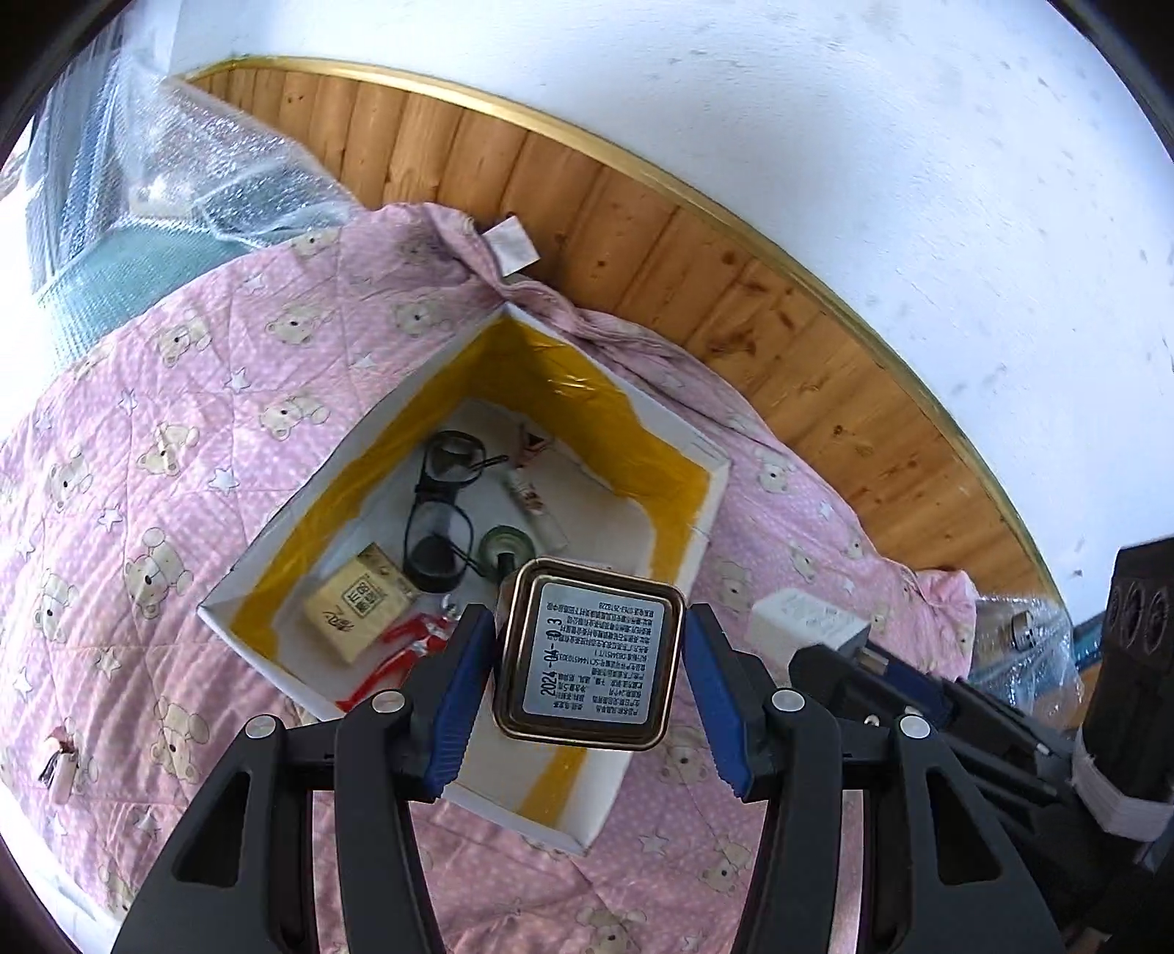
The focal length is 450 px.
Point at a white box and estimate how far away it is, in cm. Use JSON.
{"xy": [705, 507], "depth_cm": 33.1}
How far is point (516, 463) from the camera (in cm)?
39.9
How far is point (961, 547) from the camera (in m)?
0.515
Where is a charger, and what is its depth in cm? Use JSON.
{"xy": [808, 628], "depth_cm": 14.4}
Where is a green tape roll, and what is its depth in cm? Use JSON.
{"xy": [507, 547], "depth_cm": 35.4}
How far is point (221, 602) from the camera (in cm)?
16.3
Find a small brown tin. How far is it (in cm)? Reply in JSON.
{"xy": [591, 657], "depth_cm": 10.8}
